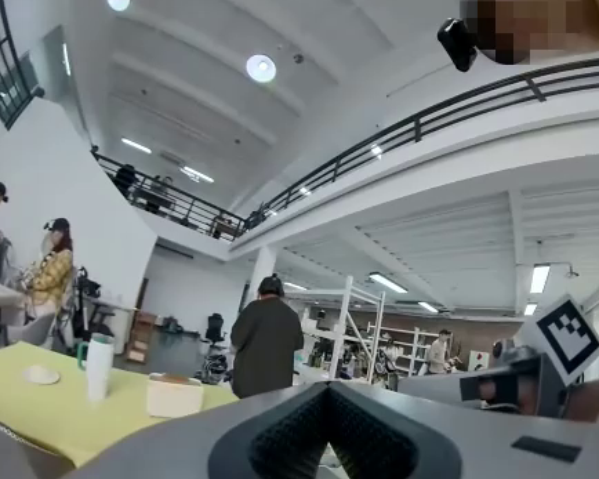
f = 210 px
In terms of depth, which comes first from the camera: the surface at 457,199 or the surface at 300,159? the surface at 457,199
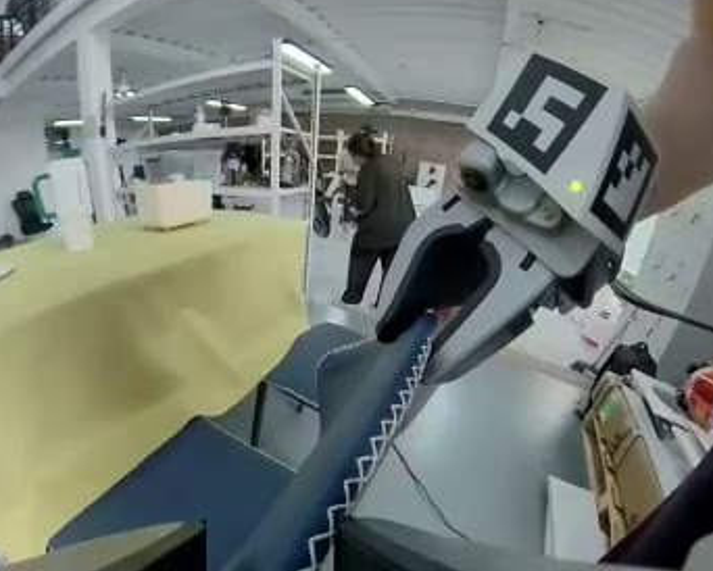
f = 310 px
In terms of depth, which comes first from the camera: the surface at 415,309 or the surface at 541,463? the surface at 415,309
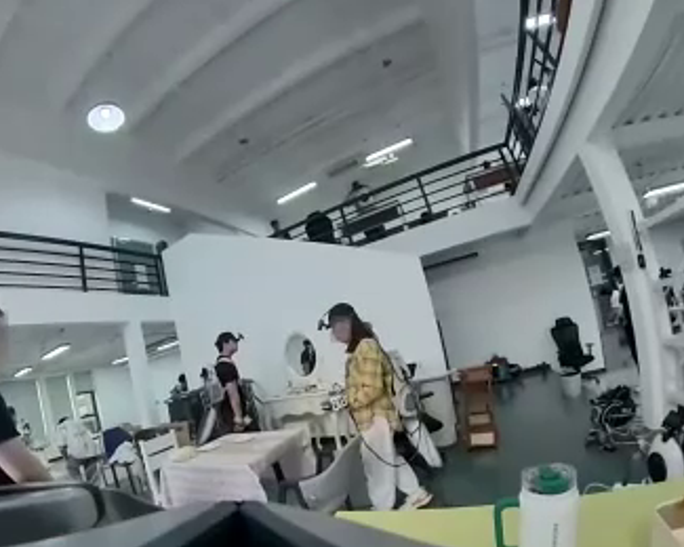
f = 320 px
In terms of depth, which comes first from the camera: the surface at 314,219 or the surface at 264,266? the surface at 264,266
